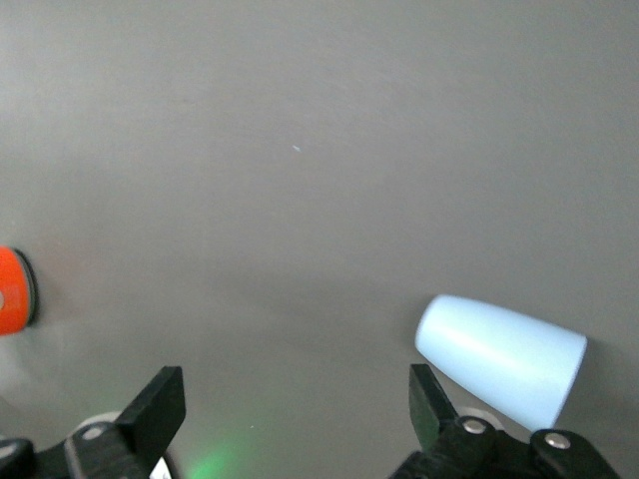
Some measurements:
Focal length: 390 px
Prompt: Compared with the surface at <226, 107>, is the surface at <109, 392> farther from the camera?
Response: yes

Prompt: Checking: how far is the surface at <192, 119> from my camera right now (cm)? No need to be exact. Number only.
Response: 50

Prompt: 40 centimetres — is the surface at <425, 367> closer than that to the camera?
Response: yes

